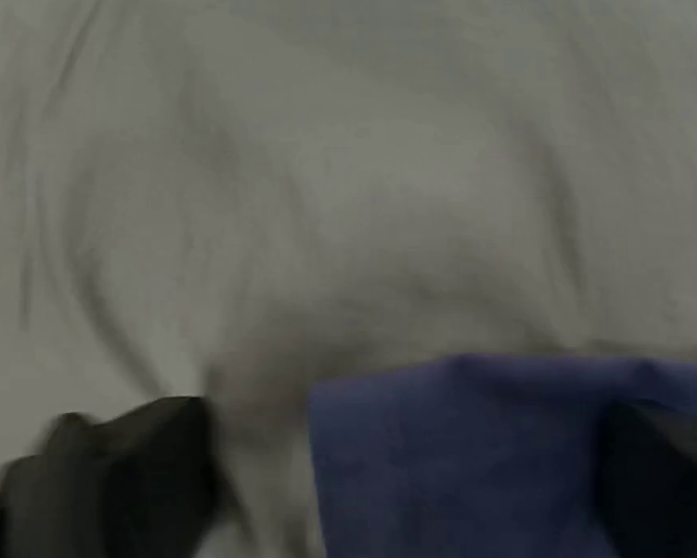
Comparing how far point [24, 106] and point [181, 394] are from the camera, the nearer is point [181, 394].
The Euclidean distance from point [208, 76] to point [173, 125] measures 1.7 cm.
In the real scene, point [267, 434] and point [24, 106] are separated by 12.8 cm, point to point.
